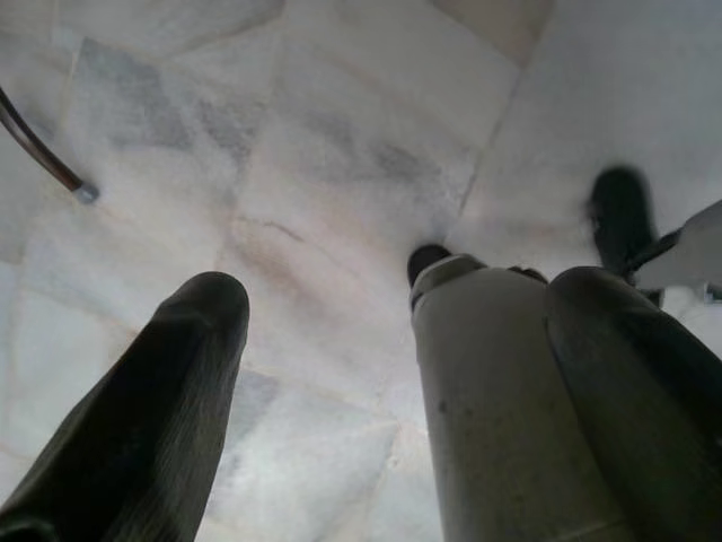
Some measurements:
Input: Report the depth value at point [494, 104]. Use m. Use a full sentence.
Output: The estimated depth of point [494, 104] from the camera is 0.560 meters.
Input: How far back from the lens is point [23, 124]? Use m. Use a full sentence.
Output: From where the picture was taken, point [23, 124] is about 0.519 meters away.
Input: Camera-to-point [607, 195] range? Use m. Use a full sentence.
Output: The camera's distance to point [607, 195] comes out to 0.549 meters.
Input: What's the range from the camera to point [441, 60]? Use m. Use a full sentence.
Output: Point [441, 60] appears at a camera distance of 0.560 meters.
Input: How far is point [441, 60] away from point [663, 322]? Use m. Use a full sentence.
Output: The segment joining point [441, 60] and point [663, 322] has a length of 0.557 meters.
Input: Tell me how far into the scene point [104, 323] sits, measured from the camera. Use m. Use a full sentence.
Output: In camera coordinates, point [104, 323] has a depth of 0.634 meters.
